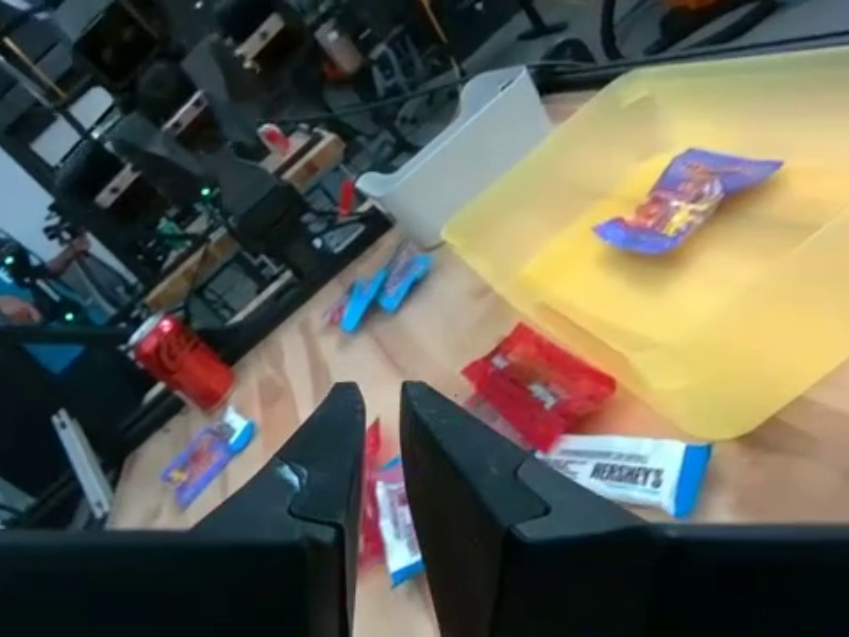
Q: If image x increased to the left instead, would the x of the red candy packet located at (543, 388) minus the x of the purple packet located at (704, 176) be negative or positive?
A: positive
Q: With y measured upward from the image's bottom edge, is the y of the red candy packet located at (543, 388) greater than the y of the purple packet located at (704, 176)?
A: no
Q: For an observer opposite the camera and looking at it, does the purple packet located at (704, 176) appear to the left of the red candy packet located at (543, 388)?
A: yes
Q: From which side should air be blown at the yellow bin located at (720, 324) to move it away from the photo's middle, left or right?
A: left
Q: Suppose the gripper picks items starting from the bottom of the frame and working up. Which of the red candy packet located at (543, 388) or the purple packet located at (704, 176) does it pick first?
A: the red candy packet
